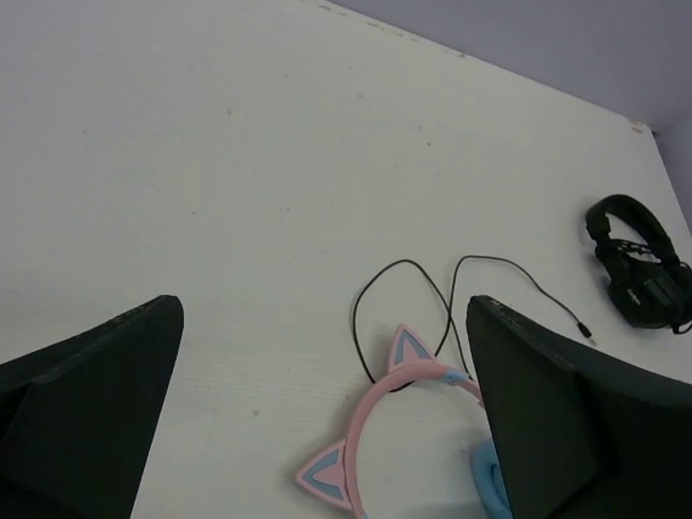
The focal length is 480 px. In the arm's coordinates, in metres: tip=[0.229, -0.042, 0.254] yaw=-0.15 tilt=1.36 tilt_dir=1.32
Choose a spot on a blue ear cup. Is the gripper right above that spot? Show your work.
Blue ear cup: at (486, 470)
Going straight down, the gripper lands at: (195, 413)
Offset right in the image ~ 0.264 m
Offset up in the image ~ -0.042 m
Image right, in the arm's axes = (cos(yaw), sin(yaw)) = (cos(-0.15), sin(-0.15)) = (0.989, -0.149)
Image up, in the arm's axes = (-sin(yaw), cos(yaw)) = (0.149, 0.989)
Move = offset right * image right + offset up * image up = 0.264 * (0.989, -0.149) + (-0.042) * (0.149, 0.989) = (0.255, -0.081) m
New position = tip + move = (0.229, -0.042) + (0.255, -0.081) = (0.484, -0.123) m
Distance to move = sqrt(0.255**2 + (-0.081)**2) = 0.268 m
Lined up (within 0.02 m)? 0.268 >= 0.02, so no
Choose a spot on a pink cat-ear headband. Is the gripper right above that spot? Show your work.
Pink cat-ear headband: at (329, 476)
Going straight down, the gripper lands at: (195, 413)
Offset right in the image ~ 0.109 m
Offset up in the image ~ -0.046 m
Image right, in the arm's axes = (cos(yaw), sin(yaw)) = (cos(-0.15), sin(-0.15)) = (0.989, -0.149)
Image up, in the arm's axes = (-sin(yaw), cos(yaw)) = (0.149, 0.989)
Move = offset right * image right + offset up * image up = 0.109 * (0.989, -0.149) + (-0.046) * (0.149, 0.989) = (0.101, -0.062) m
New position = tip + move = (0.229, -0.042) + (0.101, -0.062) = (0.330, -0.104) m
Distance to move = sqrt(0.101**2 + (-0.062)**2) = 0.119 m
Lined up (within 0.02 m)? 0.119 >= 0.02, so no
